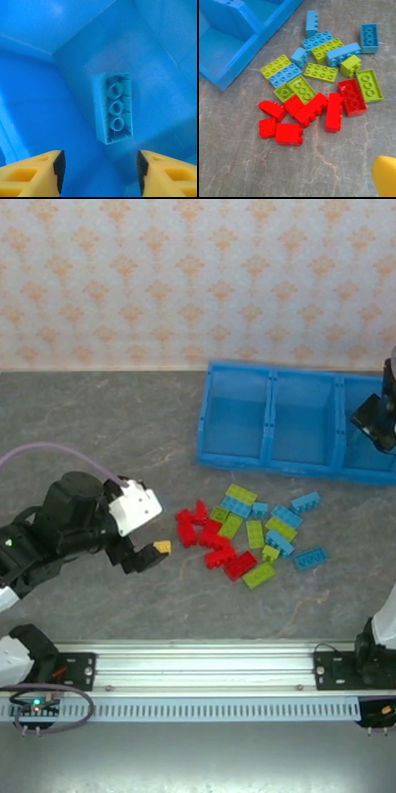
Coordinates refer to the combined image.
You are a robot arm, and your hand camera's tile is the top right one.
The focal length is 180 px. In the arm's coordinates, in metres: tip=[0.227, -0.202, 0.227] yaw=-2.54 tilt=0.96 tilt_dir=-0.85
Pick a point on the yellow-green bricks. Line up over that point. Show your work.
Yellow-green bricks: pixel (320, 72)
Where the gripper would land: (310, 183)
Error right in the image ≈ 0.037 m
Error up in the image ≈ 0.204 m
Image right, in the arm's axes = (cos(yaw), sin(yaw)) = (cos(-2.54), sin(-2.54)) = (-0.824, -0.566)
Image up, in the arm's axes = (-sin(yaw), cos(yaw)) = (0.566, -0.824)
Move = error right × image right + error up × image up = 0.037 × (-0.824, -0.566) + 0.204 × (0.566, -0.824) = (0.085, -0.189) m
Goal = tip + move = (0.227, -0.202) + (0.085, -0.189) = (0.312, -0.391) m
Distance to move = √(0.085² + (-0.189)²) = 0.207 m
Lined up to begin with (within 0.02 m)? 0.207 ≥ 0.02, so no
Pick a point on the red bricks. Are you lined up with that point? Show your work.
Red bricks: pixel (311, 111)
Where the gripper would land: (310, 183)
Error right in the image ≈ 0.013 m
Error up in the image ≈ 0.110 m
Image right, in the arm's axes = (cos(yaw), sin(yaw)) = (cos(-2.54), sin(-2.54)) = (-0.824, -0.566)
Image up, in the arm's axes = (-sin(yaw), cos(yaw)) = (0.566, -0.824)
Move = error right × image right + error up × image up = 0.013 × (-0.824, -0.566) + 0.110 × (0.566, -0.824) = (0.052, -0.098) m
Goal = tip + move = (0.227, -0.202) + (0.052, -0.098) = (0.279, -0.300) m
Distance to move = √(0.052² + (-0.098)²) = 0.111 m
Lined up (within 0.02 m)? 0.111 ≥ 0.02, so no
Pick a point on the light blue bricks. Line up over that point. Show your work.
Light blue bricks: pixel (334, 51)
Where the gripper would land: (310, 183)
Error right in the image ≈ 0.068 m
Error up in the image ≈ 0.233 m
Image right, in the arm's axes = (cos(yaw), sin(yaw)) = (cos(-2.54), sin(-2.54)) = (-0.824, -0.566)
Image up, in the arm's axes = (-sin(yaw), cos(yaw)) = (0.566, -0.824)
Move = error right × image right + error up × image up = 0.068 × (-0.824, -0.566) + 0.233 × (0.566, -0.824) = (0.076, -0.230) m
Goal = tip + move = (0.227, -0.202) + (0.076, -0.230) = (0.303, -0.432) m
Distance to move = √(0.076² + (-0.230)²) = 0.242 m
Lined up to begin with (within 0.02 m)? 0.242 ≥ 0.02, so no
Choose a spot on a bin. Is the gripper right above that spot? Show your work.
Bin: pixel (230, 76)
Where the gripper would land: (310, 183)
Error right in the image ≈ -0.146 m
Error up in the image ≈ 0.204 m
Image right, in the arm's axes = (cos(yaw), sin(yaw)) = (cos(-2.54), sin(-2.54)) = (-0.824, -0.566)
Image up, in the arm's axes = (-sin(yaw), cos(yaw)) = (0.566, -0.824)
Move = error right × image right + error up × image up = -0.146 × (-0.824, -0.566) + 0.204 × (0.566, -0.824) = (0.236, -0.085) m
Goal = tip + move = (0.227, -0.202) + (0.236, -0.085) = (0.463, -0.287) m
Distance to move = √(0.236² + (-0.085)²) = 0.251 m
Lined up (within 0.02 m)? 0.251 ≥ 0.02, so no
